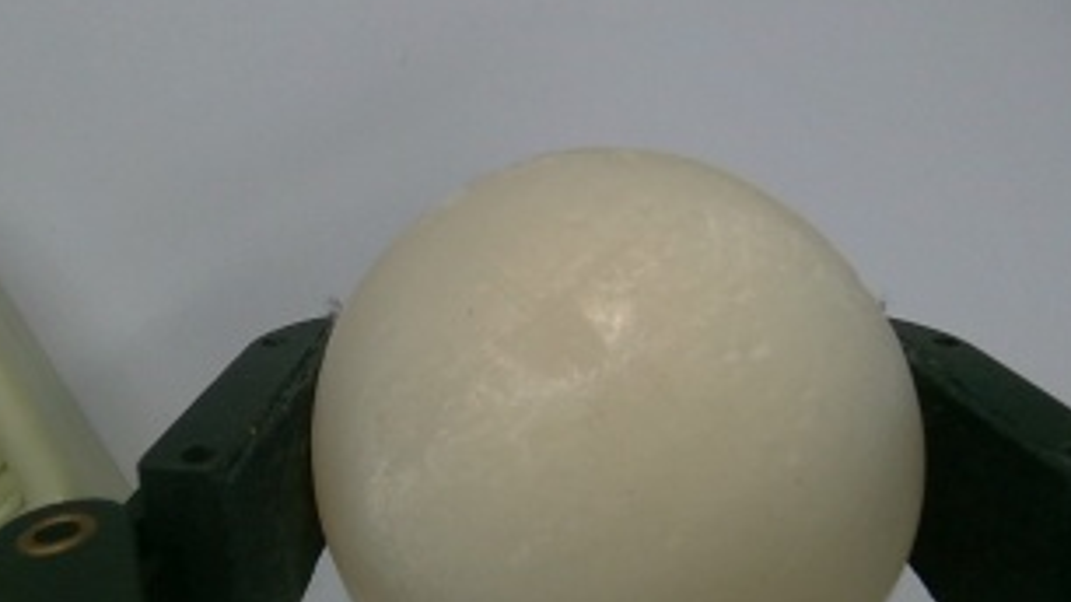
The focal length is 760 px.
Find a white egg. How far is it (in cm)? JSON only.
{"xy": [617, 463], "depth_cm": 6.8}
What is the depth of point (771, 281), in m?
0.074
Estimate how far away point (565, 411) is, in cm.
6.9
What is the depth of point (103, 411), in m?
0.178
